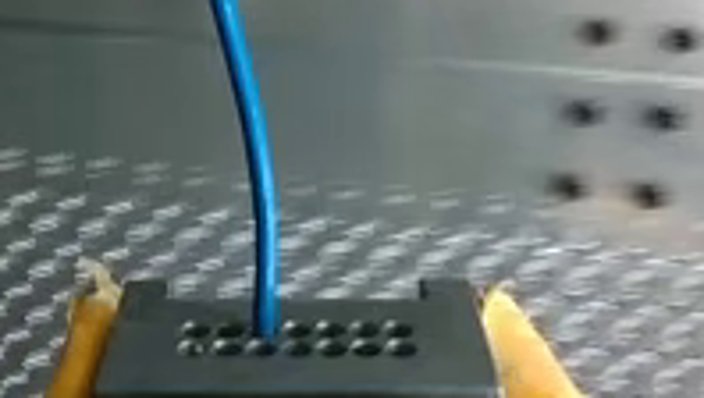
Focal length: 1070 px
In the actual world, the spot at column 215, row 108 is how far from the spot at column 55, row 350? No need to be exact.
About 13 centimetres apart.
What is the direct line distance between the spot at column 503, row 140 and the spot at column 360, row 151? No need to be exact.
Approximately 6 centimetres.
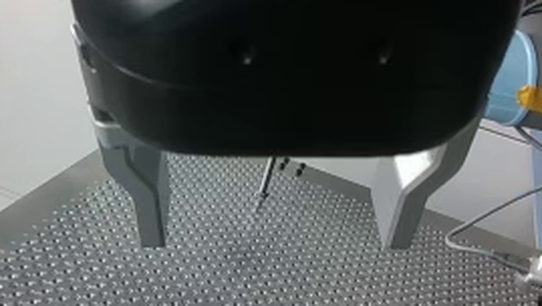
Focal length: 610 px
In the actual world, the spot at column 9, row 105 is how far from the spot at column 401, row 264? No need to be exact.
About 135 centimetres apart.
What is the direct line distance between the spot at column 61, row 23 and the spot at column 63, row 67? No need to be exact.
Approximately 12 centimetres.
